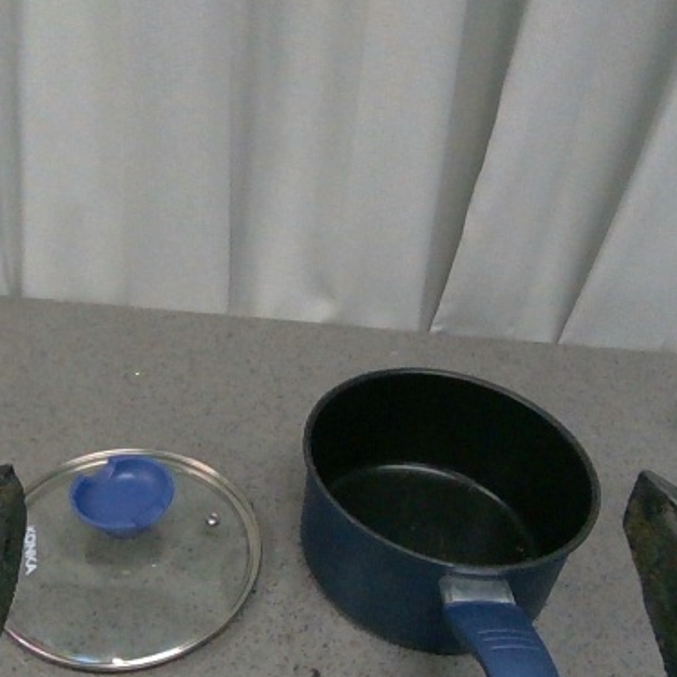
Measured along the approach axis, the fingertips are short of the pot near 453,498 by 31 centimetres.
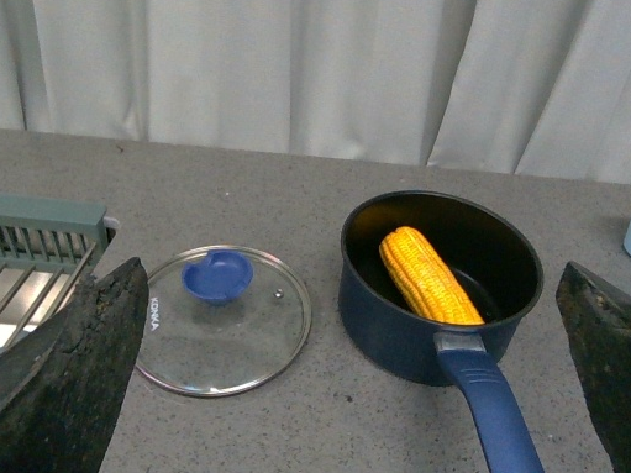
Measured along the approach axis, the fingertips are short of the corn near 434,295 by 23 centimetres.
